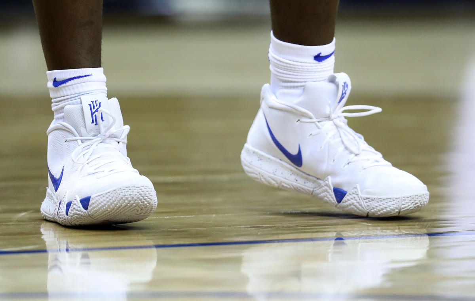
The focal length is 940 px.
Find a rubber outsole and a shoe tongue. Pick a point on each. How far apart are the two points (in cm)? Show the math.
Rubber outsole: pixel (325, 187), depth ≈ 142.7 cm
Shoe tongue: pixel (93, 115), depth ≈ 133.2 cm
Difference across the image ≈ 35.3 cm
Depth difference = 142.7 − 133.2 = 9.5 cm
Straight-line distance = √(difference across the image² + depth difference²) = √(35.3² + 9.5²) = 36.6 cm
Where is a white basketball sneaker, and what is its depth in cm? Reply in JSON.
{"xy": [326, 153], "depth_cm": 142.0}
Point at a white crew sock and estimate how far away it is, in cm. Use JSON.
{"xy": [297, 67], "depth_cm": 144.4}
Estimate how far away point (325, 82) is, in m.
1.426
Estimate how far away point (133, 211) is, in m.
1.278
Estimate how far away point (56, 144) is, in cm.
137.0
